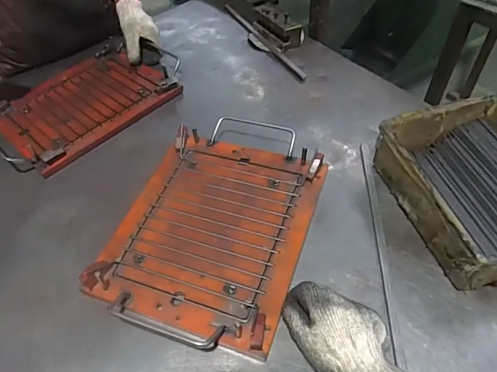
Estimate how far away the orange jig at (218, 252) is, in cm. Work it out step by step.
Edges: (237, 118), (167, 335)
Physical size ≈ 31.2 cm
Size in the image = √((237 - 167)² + (335 - 118)²) = 228 px
Focal length ≈ 410 px
Depth = focal length × physical size / size in the image = 410 × 31.2 / 228 = 56.1 cm
